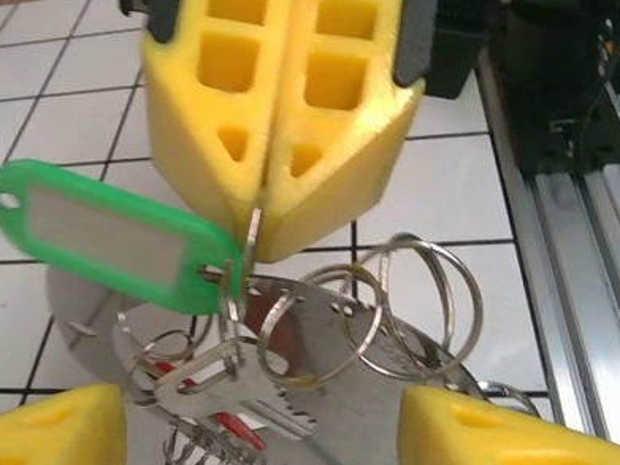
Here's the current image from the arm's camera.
The straight-line distance between the gripper tips and the green-tagged key is 3 centimetres.
